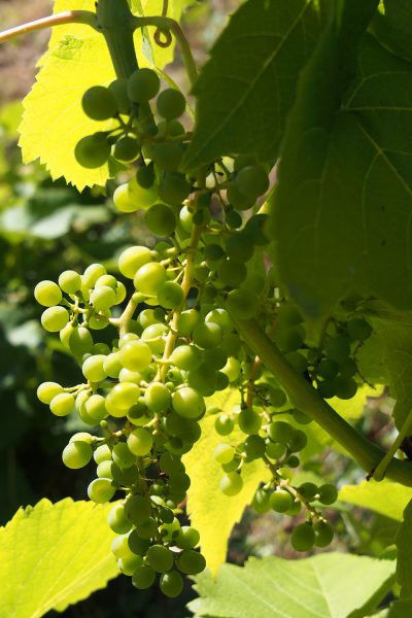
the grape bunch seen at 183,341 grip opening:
9.9 cm.
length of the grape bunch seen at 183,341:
14.6 cm.
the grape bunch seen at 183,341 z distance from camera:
40.4 cm.
